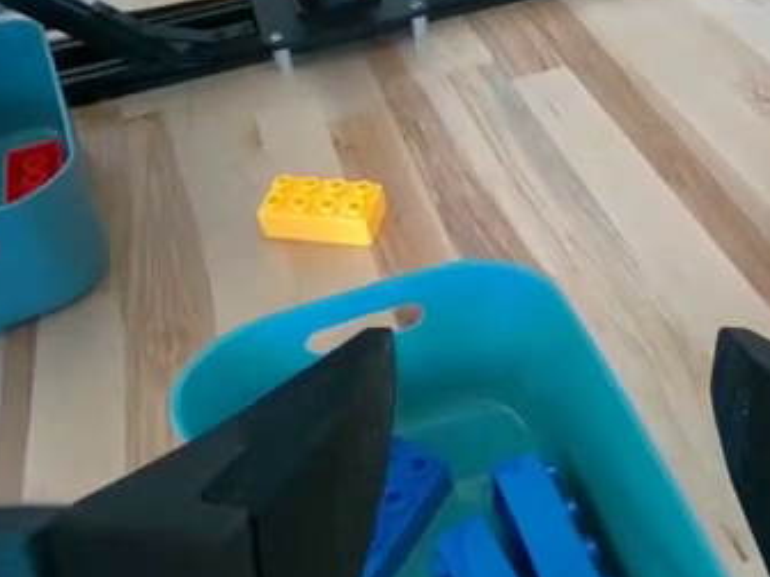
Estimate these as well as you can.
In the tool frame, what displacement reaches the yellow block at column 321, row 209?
left by 102 mm, down by 72 mm, forward by 290 mm
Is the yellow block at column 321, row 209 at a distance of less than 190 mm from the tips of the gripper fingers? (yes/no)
no
